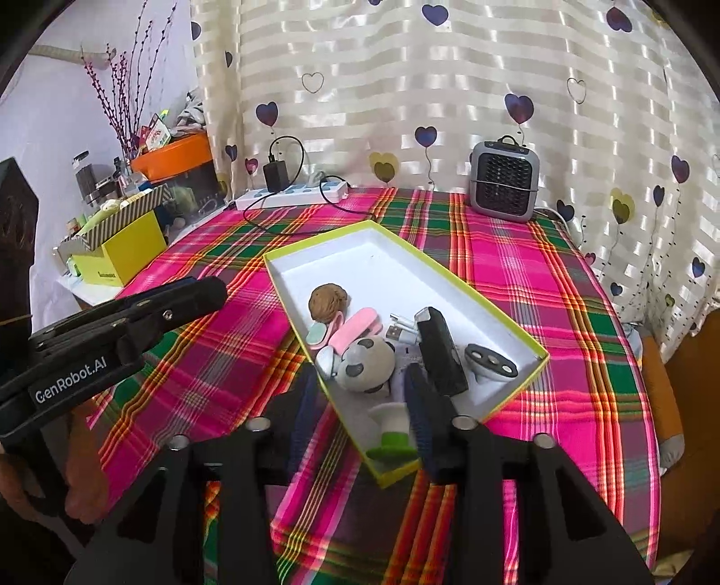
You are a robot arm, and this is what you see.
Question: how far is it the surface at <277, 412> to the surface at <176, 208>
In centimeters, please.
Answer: 69.8

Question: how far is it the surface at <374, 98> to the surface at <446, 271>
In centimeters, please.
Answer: 42.2

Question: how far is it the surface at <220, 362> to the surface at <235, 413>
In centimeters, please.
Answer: 6.3

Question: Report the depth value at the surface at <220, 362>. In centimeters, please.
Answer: 23.9

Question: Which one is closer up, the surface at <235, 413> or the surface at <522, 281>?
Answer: surface at <235, 413>

